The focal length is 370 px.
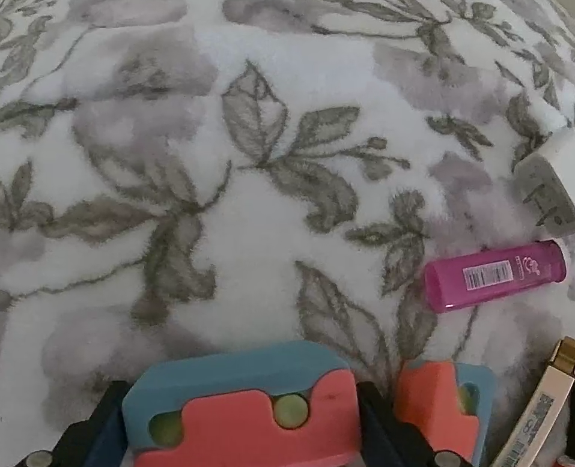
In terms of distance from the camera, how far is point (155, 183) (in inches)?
5.13

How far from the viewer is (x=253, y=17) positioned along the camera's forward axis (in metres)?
0.164

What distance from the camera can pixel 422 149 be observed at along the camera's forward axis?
0.153 m

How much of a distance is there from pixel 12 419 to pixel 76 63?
0.517 feet

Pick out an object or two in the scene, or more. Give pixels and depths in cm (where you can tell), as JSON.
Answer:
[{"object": "floral blanket", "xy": [121, 149], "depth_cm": 13.2}, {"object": "white plug", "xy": [559, 185]}]

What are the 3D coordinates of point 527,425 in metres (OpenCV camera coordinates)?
(0.102, 0.071, 0.113)

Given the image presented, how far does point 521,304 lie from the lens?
14.2 centimetres

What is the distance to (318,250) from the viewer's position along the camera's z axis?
0.133 meters

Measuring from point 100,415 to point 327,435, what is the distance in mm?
65

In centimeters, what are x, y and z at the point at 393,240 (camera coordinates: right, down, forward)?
(4.1, 0.2, 13.9)

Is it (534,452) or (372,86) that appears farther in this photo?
(372,86)

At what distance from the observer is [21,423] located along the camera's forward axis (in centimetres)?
9.7

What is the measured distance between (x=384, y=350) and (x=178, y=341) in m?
0.074

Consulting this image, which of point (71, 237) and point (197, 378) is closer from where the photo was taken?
point (197, 378)

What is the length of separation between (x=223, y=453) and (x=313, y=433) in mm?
27

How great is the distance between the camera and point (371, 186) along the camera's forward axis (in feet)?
0.469

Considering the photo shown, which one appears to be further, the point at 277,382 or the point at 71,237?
the point at 71,237

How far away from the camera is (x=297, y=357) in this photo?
0.104m
